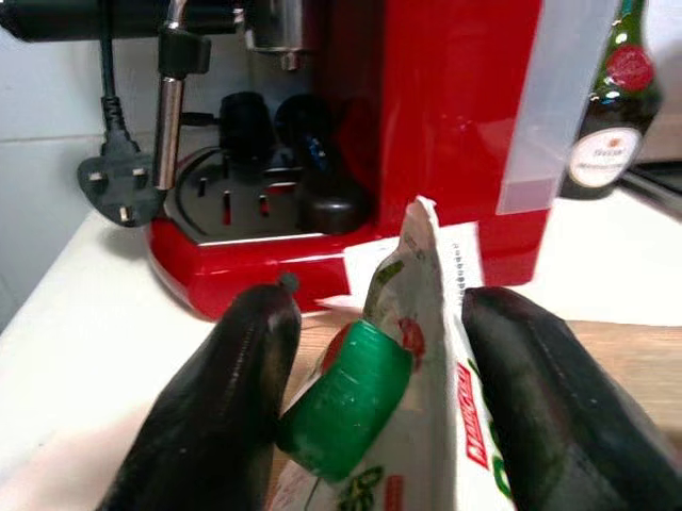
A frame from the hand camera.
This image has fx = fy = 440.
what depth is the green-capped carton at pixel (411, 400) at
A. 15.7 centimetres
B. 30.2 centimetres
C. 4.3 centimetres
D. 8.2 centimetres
D. 8.2 centimetres
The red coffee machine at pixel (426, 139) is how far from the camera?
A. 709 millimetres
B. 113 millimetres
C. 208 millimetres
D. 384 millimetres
C. 208 millimetres
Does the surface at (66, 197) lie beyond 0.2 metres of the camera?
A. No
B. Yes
B. Yes
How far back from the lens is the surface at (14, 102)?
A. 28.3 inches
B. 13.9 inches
B. 13.9 inches
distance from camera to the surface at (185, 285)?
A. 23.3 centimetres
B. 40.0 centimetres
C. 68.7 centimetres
A. 23.3 centimetres
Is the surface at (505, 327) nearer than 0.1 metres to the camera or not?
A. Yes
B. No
A. Yes
